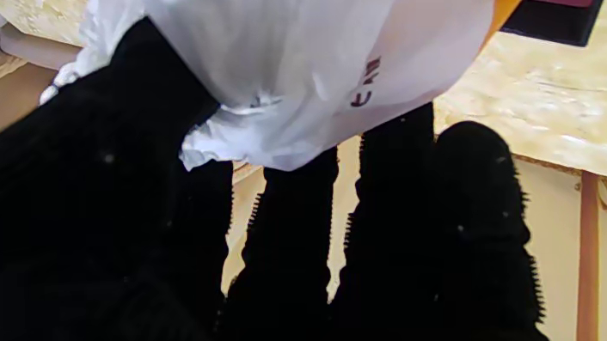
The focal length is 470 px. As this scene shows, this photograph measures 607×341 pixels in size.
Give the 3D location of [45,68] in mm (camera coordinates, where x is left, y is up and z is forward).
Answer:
(394, 155, 663)

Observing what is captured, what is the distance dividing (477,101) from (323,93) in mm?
275

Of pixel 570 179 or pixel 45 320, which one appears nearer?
pixel 45 320

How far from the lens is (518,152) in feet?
1.24

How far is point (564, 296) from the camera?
1.173 feet

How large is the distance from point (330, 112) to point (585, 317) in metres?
0.33

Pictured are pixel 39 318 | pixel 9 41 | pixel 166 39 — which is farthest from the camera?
pixel 9 41

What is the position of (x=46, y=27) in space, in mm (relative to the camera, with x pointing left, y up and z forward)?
(383, 212, 642)

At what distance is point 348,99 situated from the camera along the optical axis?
0.10 metres

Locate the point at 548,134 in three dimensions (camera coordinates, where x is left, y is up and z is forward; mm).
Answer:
(-165, 26, 341)

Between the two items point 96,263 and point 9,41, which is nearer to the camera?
point 96,263

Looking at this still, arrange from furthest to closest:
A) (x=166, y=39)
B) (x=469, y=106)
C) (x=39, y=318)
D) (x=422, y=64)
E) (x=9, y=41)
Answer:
(x=9, y=41) → (x=469, y=106) → (x=422, y=64) → (x=166, y=39) → (x=39, y=318)

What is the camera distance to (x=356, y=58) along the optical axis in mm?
93

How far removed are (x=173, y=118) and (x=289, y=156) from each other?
0.04 metres

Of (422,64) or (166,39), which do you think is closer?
(166,39)

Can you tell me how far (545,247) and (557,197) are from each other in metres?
0.04

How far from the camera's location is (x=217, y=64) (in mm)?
88

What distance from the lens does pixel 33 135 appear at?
0.06m

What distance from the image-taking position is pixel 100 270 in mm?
60

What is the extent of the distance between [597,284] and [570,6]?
25.8 cm

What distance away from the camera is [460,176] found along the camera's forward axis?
0.11 metres

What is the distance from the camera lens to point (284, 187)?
0.13 meters

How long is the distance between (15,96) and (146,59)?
69.4 cm
